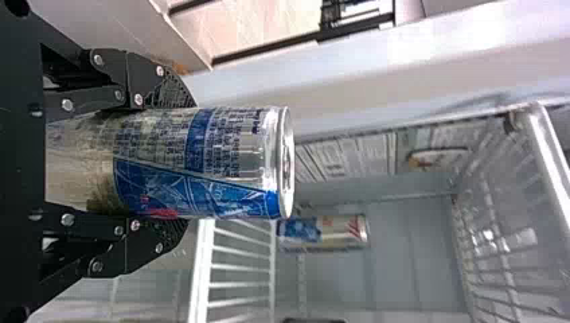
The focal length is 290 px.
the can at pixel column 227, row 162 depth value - 12 centimeters
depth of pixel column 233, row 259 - 32 centimeters
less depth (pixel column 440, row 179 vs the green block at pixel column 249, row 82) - not in view
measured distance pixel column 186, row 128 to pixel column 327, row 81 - 14 centimeters
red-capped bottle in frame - false
